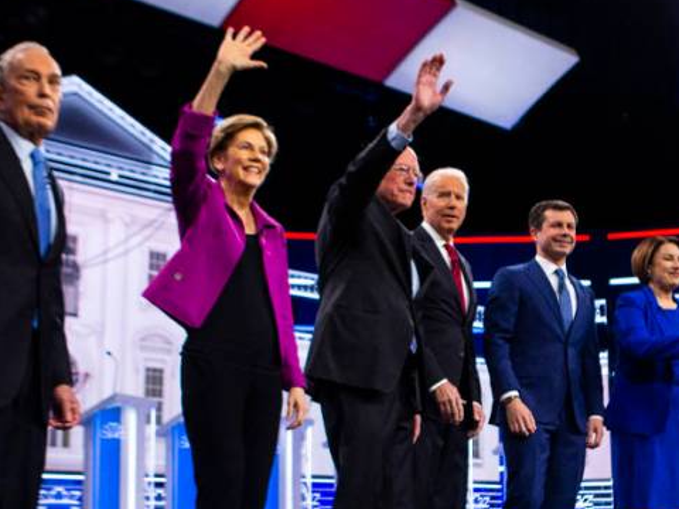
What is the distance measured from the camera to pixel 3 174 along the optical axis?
2192 millimetres

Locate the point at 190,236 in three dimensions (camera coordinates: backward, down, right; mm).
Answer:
(-2462, -39, -339)

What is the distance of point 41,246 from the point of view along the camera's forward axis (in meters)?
2.20

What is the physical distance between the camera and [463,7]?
8577 mm

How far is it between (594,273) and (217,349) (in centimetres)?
938

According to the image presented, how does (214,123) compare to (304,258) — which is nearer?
(214,123)

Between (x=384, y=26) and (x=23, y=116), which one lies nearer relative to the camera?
(x=23, y=116)

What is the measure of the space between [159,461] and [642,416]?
6.75 m

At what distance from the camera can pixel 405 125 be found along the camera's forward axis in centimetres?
258

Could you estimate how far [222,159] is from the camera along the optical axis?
104 inches

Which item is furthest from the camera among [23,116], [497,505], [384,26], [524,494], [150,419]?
[497,505]

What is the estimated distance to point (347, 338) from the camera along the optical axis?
8.70 feet

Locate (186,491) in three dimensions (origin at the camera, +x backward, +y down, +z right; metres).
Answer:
(-6.80, 1.51, -0.98)

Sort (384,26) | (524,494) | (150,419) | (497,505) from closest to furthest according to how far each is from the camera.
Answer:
(524,494) → (150,419) → (384,26) → (497,505)

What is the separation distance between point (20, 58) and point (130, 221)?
7.78 m

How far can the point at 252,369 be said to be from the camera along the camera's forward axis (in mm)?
2442

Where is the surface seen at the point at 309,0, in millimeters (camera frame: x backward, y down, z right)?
(-8242, -1905, -225)

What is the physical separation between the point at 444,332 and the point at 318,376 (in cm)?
57

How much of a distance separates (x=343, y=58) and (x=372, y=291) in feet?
21.1

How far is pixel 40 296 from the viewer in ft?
7.16

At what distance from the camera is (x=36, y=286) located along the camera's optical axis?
2.18 m

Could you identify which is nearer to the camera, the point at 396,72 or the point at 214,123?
the point at 214,123

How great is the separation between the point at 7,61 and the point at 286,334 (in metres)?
0.84
